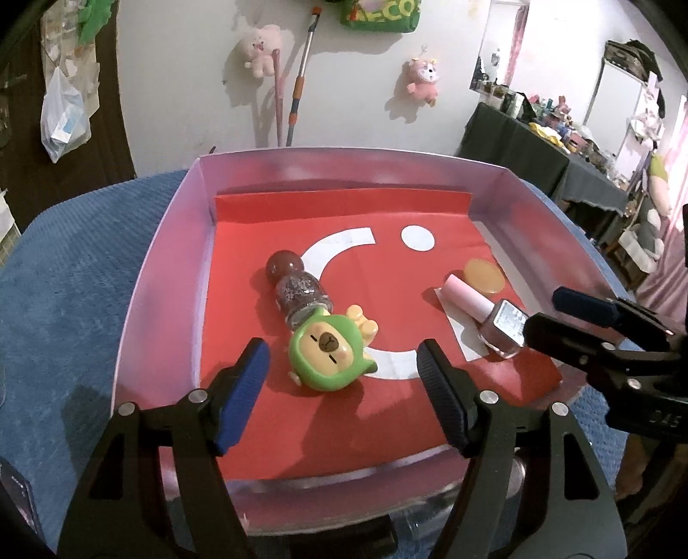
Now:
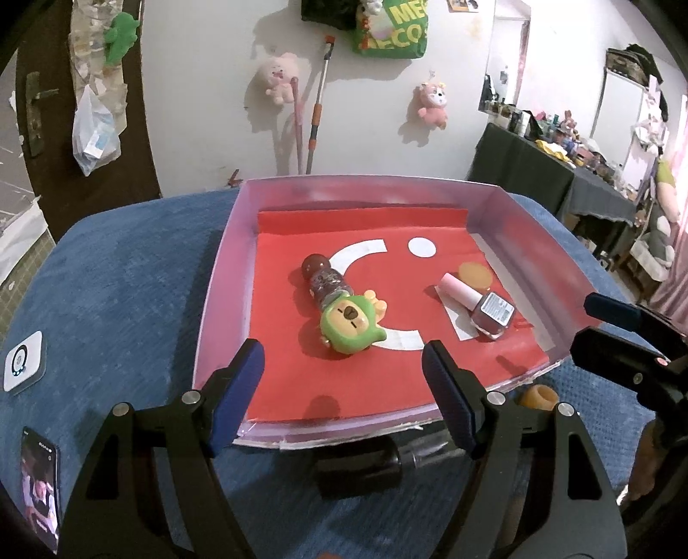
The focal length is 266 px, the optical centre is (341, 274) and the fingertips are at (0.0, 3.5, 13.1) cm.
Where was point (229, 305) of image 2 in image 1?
[174, 319]
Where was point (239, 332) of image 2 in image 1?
[188, 357]
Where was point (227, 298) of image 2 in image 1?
[170, 309]
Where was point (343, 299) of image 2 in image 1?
[318, 320]
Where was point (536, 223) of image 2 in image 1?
[550, 213]
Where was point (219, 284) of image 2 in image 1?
[159, 292]
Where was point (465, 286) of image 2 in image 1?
[473, 291]
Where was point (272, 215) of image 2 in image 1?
[234, 199]
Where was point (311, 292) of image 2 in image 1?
[277, 304]
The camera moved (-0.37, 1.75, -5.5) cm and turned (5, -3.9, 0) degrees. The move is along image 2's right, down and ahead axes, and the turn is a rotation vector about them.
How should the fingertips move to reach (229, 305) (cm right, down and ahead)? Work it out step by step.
In image 1: (174, 319)
Lens distortion: too large to triangulate
Estimated depth ≈ 17.2 cm
Right of the camera ≈ -7.7 cm
Down from the camera ≈ 2.1 cm
From the fingertips = (right, down, depth) − fingertips = (-7.7, 2.1, 17.2) − (0.0, 3.5, 13.1) = (-7.7, -1.4, 4.1) cm
If I closed now, would that point be between the fingertips? no
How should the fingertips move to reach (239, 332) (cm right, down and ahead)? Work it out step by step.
In image 1: (188, 357)
Lens distortion: too large to triangulate
Estimated depth ≈ 18.6 cm
Right of the camera ≈ -7.7 cm
Down from the camera ≈ 4.3 cm
From the fingertips = (right, down, depth) − fingertips = (-7.7, 4.3, 18.6) − (0.0, 3.5, 13.1) = (-7.7, 0.8, 5.5) cm
If I closed now, would that point be between the fingertips? no
